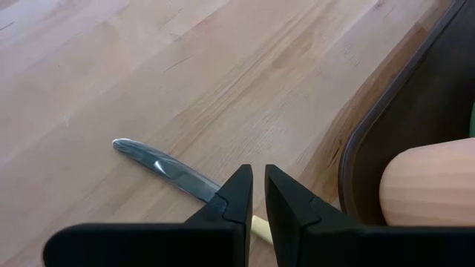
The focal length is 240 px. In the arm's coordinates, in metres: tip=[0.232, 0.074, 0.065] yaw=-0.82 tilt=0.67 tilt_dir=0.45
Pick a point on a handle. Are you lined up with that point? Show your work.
Handle: at (260, 226)
Where the gripper would land if lowered straight down: (232, 188)
Error right in the image ≈ 0.020 m
Error up in the image ≈ -0.025 m
Image right, in the arm's axes = (cos(yaw), sin(yaw)) = (cos(-0.82), sin(-0.82)) = (0.682, -0.731)
Image up, in the arm's axes = (-sin(yaw), cos(yaw)) = (0.731, 0.682)
Move = error right * image right + error up * image up = 0.020 * (0.682, -0.731) + (-0.025) * (0.731, 0.682) = (-0.005, -0.032) m
New position = tip + move = (0.232, 0.074) + (-0.005, -0.032) = (0.227, 0.042) m
Length of the move = sqrt((-0.005)^2 + (-0.032)^2) = 0.032 m
Lined up (within 0.02 m)? 0.032 >= 0.02, so no
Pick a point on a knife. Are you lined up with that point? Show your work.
Knife: at (190, 181)
Where the gripper would land if lowered straight down: (232, 188)
Error right in the image ≈ -0.030 m
Error up in the image ≈ 0.005 m
Image right, in the arm's axes = (cos(yaw), sin(yaw)) = (cos(-0.82), sin(-0.82)) = (0.682, -0.731)
Image up, in the arm's axes = (-sin(yaw), cos(yaw)) = (0.731, 0.682)
Move = error right * image right + error up * image up = -0.030 * (0.682, -0.731) + 0.005 * (0.731, 0.682) = (-0.017, 0.025) m
New position = tip + move = (0.232, 0.074) + (-0.017, 0.025) = (0.215, 0.099) m
Length of the move = sqrt((-0.017)^2 + 0.025^2) = 0.030 m
Lined up (within 0.02 m)? 0.030 >= 0.02, so no
